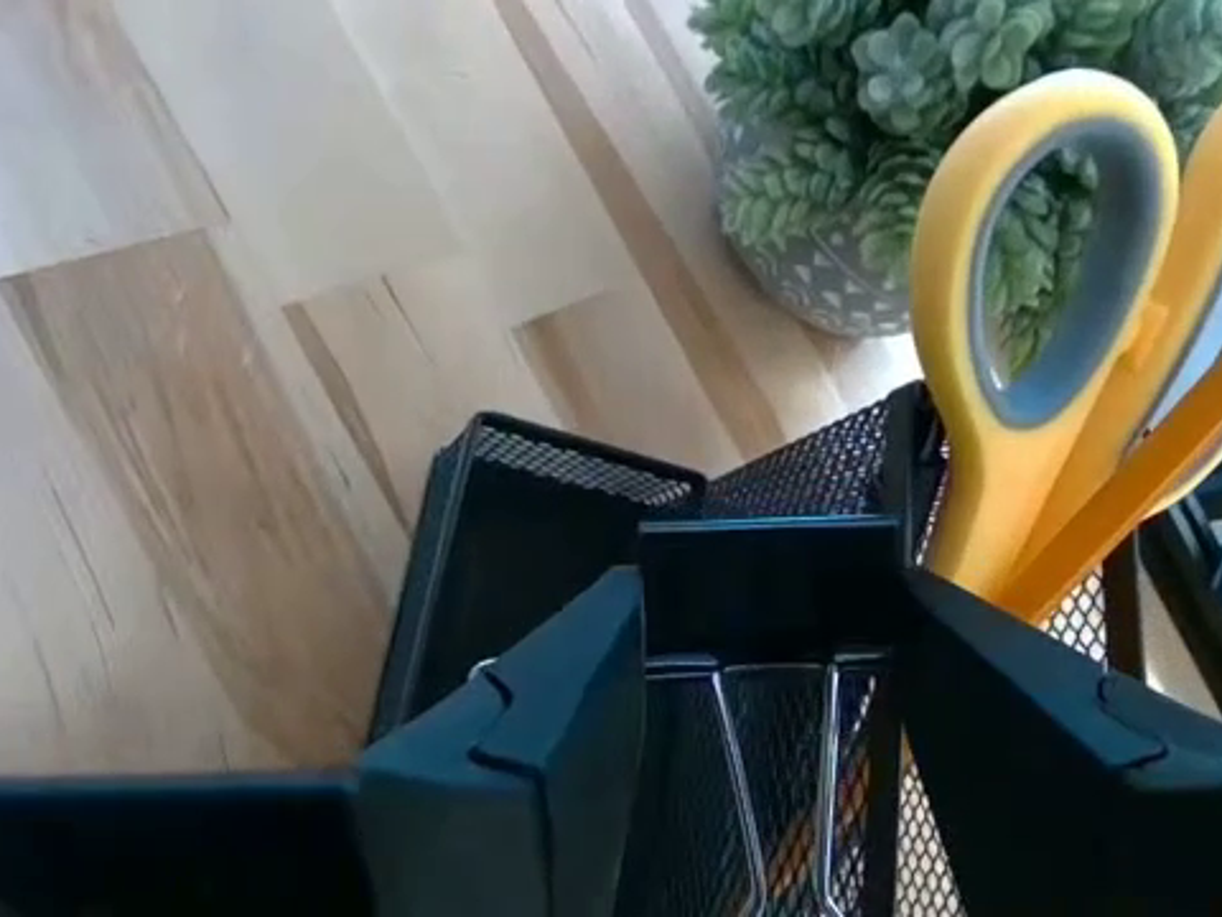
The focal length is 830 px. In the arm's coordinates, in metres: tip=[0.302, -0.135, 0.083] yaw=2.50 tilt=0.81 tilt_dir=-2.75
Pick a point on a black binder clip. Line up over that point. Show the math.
Black binder clip: pixel (767, 592)
Going straight down, the gripper lands at: (781, 599)
Error right in the image ≈ -0.005 m
Error up in the image ≈ 0.000 m
Image right, in the arm's axes = (cos(yaw), sin(yaw)) = (cos(2.50), sin(2.50)) = (-0.801, 0.598)
Image up, in the arm's axes = (-sin(yaw), cos(yaw)) = (-0.598, -0.801)
Move = error right · image right + error up · image up = -0.005 · (-0.801, 0.598) + 0.000 · (-0.598, -0.801) = (0.004, -0.003) m
Target = tip + move = (0.302, -0.135) + (0.004, -0.003) = (0.306, -0.138) m
Length of the move = √(0.004² + (-0.003)²) = 0.005 m
Lined up before moving (within 0.02 m)? 0.005 < 0.02, so yes
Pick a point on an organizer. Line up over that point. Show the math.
Organizer: pixel (538, 520)
Going straight down, the gripper lands at: (781, 599)
Error right in the image ≈ -0.006 m
Error up in the image ≈ 0.029 m
Image right, in the arm's axes = (cos(yaw), sin(yaw)) = (cos(2.50), sin(2.50)) = (-0.801, 0.598)
Image up, in the arm's axes = (-sin(yaw), cos(yaw)) = (-0.598, -0.801)
Move = error right · image right + error up · image up = -0.006 · (-0.801, 0.598) + 0.029 · (-0.598, -0.801) = (-0.013, -0.027) m
Target = tip + move = (0.302, -0.135) + (-0.013, -0.027) = (0.289, -0.162) m
Length of the move = √((-0.013)² + (-0.027)²) = 0.030 m
Lined up before moving (within 0.02 m)? 0.030 ≥ 0.02, so no
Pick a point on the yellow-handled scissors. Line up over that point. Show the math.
Yellow-handled scissors: pixel (1093, 281)
Going straight down, the gripper lands at: (781, 599)
Error right in the image ≈ 0.038 m
Error up in the image ≈ 0.045 m
Image right, in the arm's axes = (cos(yaw), sin(yaw)) = (cos(2.50), sin(2.50)) = (-0.801, 0.598)
Image up, in the arm's axes = (-sin(yaw), cos(yaw)) = (-0.598, -0.801)
Move = error right · image right + error up · image up = 0.038 · (-0.801, 0.598) + 0.045 · (-0.598, -0.801) = (-0.057, -0.013) m
Target = tip + move = (0.302, -0.135) + (-0.057, -0.013) = (0.245, -0.148) m
Length of the move = √((-0.057)² + (-0.013)²) = 0.058 m
Lined up before moving (within 0.02 m)? 0.058 ≥ 0.02, so no
